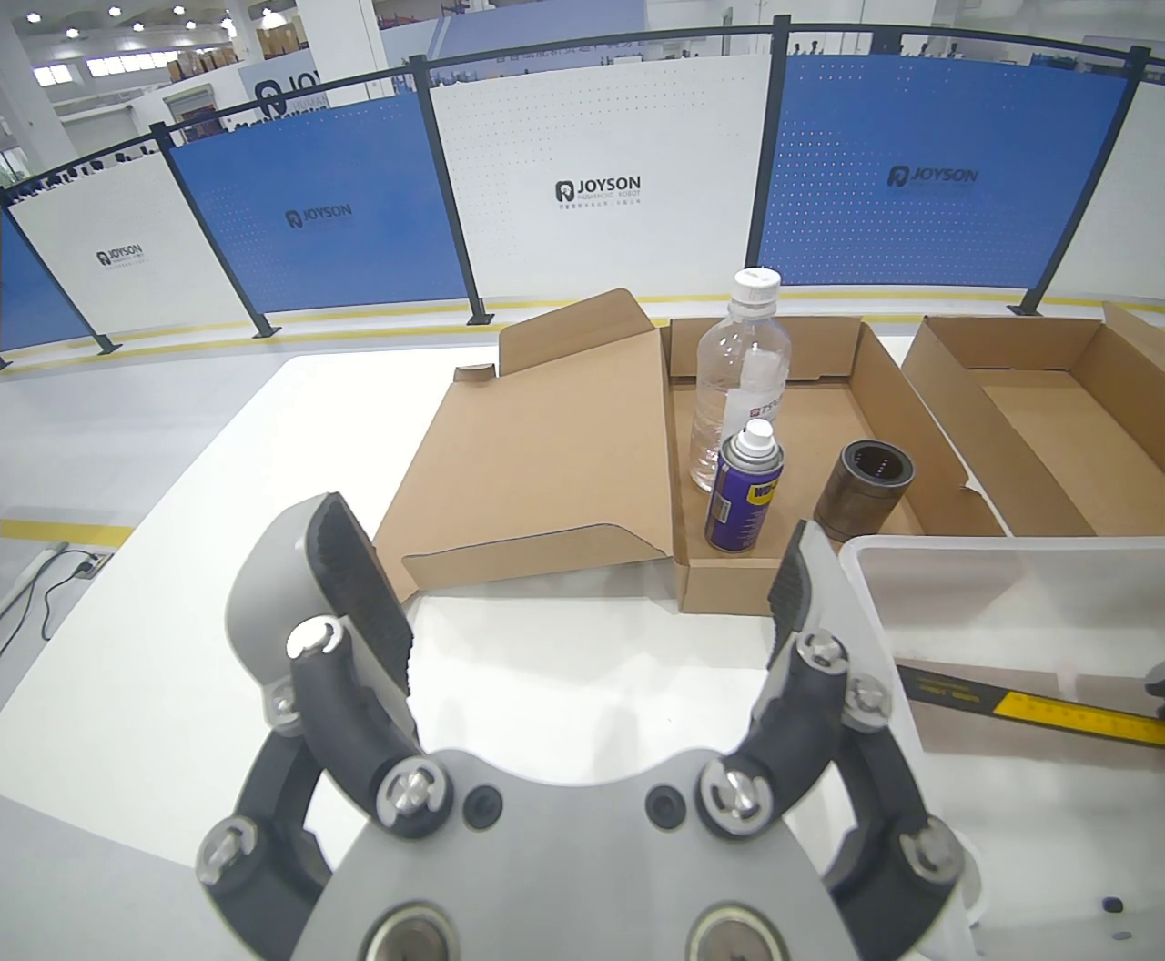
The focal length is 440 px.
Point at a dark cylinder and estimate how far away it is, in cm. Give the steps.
Pixel: (871, 475)
Opposite edges: (839, 540), (887, 443)
Size in the image = √((887 − 839)² + (540 − 443)²) = 108 px
Actual size ≈ 8.2 cm
Depth = focal length × actual size / size in the image = 440 × 8.2 / 108 = 33.4 cm
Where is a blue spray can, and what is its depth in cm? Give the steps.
Pixel: (750, 461)
Opposite edges: (715, 479), (773, 491)
Size in the image = √((773 − 715)² + (491 − 479)²) = 59 px
Actual size ≈ 4.0 cm
Depth = focal length × actual size / size in the image = 440 × 4.0 / 59 = 29.8 cm
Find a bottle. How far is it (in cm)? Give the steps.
Pixel: (742, 359)
Opposite edges: (697, 376), (785, 383)
Size in the image = √((785 − 697)² + (383 − 376)²) = 88 px
Actual size ≈ 6.2 cm
Depth = focal length × actual size / size in the image = 440 × 6.2 / 88 = 31.0 cm
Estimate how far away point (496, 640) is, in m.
0.328
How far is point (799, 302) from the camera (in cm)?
224.1
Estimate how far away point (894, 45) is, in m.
1.550
